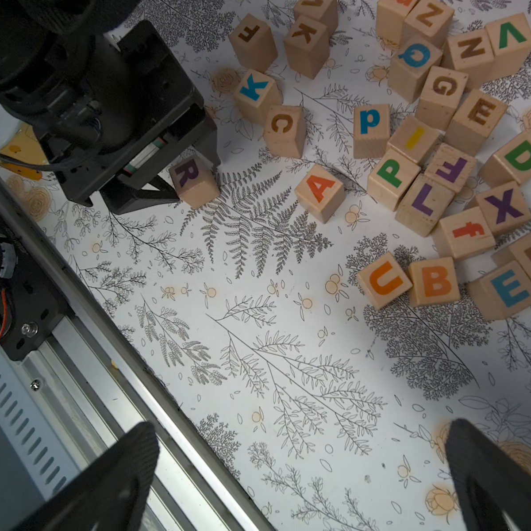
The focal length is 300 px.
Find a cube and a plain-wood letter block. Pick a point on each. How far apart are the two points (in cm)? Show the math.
Cube: at (463, 238), depth ≈ 21.3 cm
Plain-wood letter block: at (384, 281), depth ≈ 21.8 cm
Difference across the image ≈ 6.3 cm
Depth difference = 21.8 − 21.3 = 0.5 cm
Total distance = √(difference across the image² + depth difference²) = √(6.3² + 0.5²) = 6.3 cm
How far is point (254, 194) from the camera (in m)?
0.282
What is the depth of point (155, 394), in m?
0.265
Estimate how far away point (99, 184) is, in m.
0.185
